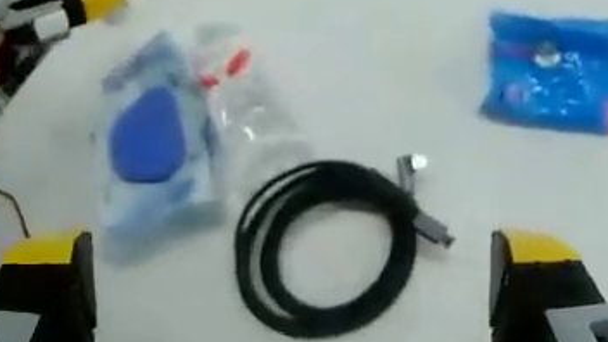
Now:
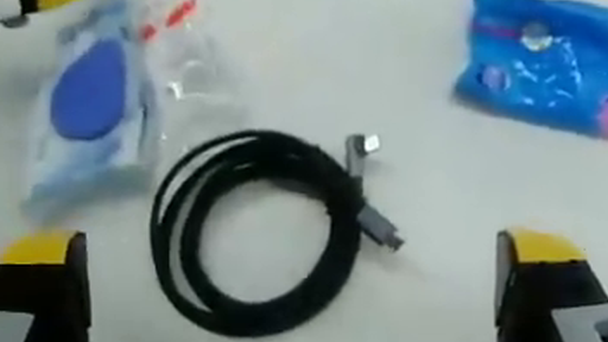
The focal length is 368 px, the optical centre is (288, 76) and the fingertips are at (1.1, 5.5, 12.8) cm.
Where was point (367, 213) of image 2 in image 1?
[421, 218]
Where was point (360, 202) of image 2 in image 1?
[414, 210]
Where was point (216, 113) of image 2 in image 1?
[282, 150]
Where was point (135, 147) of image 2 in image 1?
[207, 186]
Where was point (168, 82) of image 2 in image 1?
[241, 127]
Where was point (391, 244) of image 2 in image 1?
[444, 241]
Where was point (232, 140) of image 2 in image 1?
[298, 172]
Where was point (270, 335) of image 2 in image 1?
[344, 334]
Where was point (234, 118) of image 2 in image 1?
[298, 153]
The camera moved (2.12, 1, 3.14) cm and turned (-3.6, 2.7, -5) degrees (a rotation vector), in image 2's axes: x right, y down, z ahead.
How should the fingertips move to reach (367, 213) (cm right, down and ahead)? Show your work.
In image 1: (421, 218)
Lens distortion: too large to triangulate
Depth by eye ≈ 14.8 cm
Right of the camera ≈ 3.4 cm
Down from the camera ≈ 5.9 cm
Offset = (right, down, depth) - fingertips = (3.4, 5.9, 14.8) - (1.1, 5.5, 12.8) = (2.3, 0.4, 2.0) cm
Is that point where the fingertips would close? no
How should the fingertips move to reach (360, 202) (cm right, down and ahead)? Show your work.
In image 1: (414, 210)
Lens distortion: too large to triangulate
Depth by eye ≈ 15.3 cm
Right of the camera ≈ 3.2 cm
Down from the camera ≈ 5.5 cm
Offset = (right, down, depth) - fingertips = (3.2, 5.5, 15.3) - (1.1, 5.5, 12.8) = (2.1, 0.0, 2.5) cm
Is that point where the fingertips would close? no
